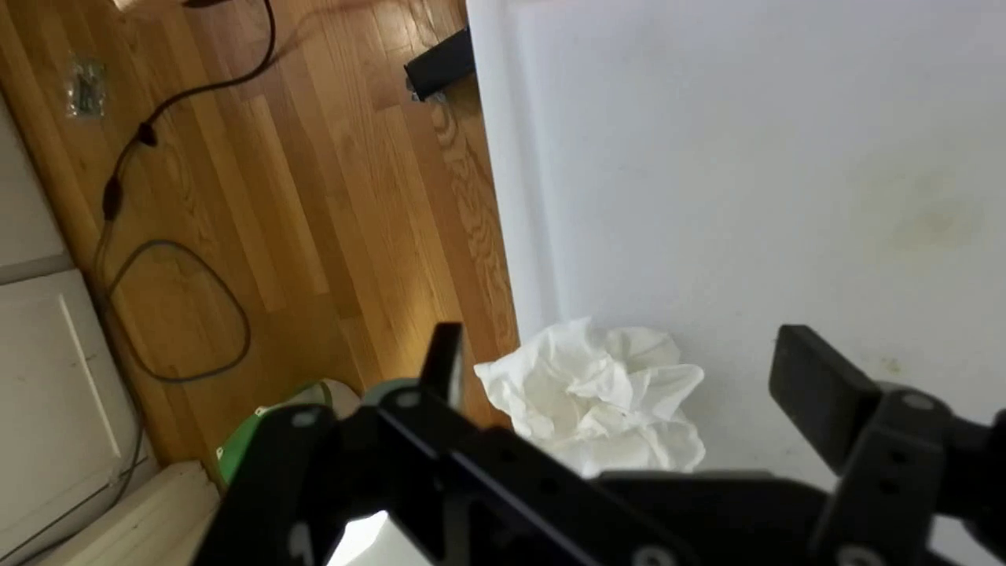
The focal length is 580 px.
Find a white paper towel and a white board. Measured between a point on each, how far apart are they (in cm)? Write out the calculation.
White paper towel: pixel (592, 386), depth: about 26.6 cm
White board: pixel (749, 146), depth: about 23.7 cm
Offset across the image: about 12.0 cm
Depth offset = 26.6 - 23.7 = 2.9 cm
Distance = sqrt(offset across the image^2 + depth offset^2) = sqrt(12.0^2 + 2.9^2) = 12.3 cm
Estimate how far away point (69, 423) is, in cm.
138.5
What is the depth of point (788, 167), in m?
0.24
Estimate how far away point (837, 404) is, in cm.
13.0
